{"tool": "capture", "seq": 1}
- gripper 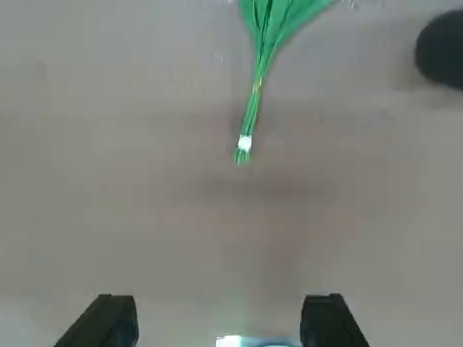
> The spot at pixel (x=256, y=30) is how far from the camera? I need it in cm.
50.8 cm
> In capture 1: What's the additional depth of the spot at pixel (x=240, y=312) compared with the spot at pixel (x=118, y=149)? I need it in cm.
9.4 cm
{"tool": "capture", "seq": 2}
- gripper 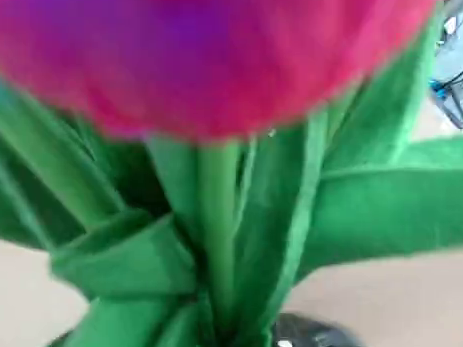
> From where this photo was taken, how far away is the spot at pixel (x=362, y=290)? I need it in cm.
64.0 cm
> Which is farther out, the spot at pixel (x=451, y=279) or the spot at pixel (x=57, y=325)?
the spot at pixel (x=451, y=279)
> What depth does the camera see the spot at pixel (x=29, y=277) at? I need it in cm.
57.7 cm
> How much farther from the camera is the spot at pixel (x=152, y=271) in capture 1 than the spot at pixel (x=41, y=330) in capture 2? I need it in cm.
10.3 cm
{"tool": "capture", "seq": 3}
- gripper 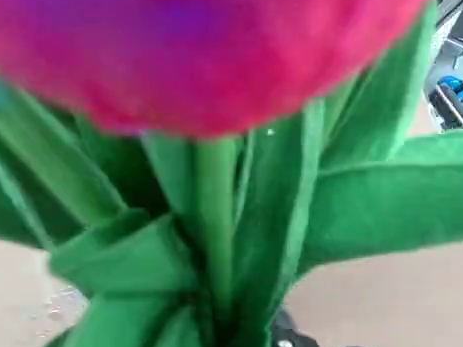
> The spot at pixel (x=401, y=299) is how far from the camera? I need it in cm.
67.2 cm
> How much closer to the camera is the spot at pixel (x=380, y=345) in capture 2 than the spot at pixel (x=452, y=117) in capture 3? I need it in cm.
79.6 cm
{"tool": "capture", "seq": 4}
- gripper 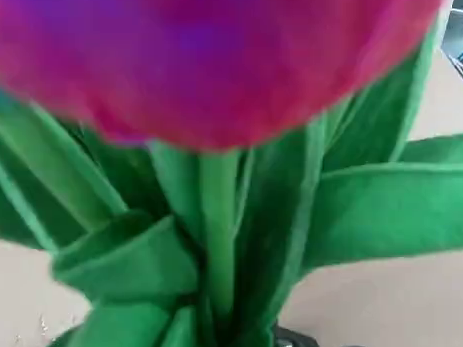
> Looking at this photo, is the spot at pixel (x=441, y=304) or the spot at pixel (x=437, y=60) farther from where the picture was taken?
the spot at pixel (x=437, y=60)
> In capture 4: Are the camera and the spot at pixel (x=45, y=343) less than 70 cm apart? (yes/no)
yes
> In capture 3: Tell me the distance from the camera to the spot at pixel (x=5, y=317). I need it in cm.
60.7 cm
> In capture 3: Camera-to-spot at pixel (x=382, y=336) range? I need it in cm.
65.5 cm
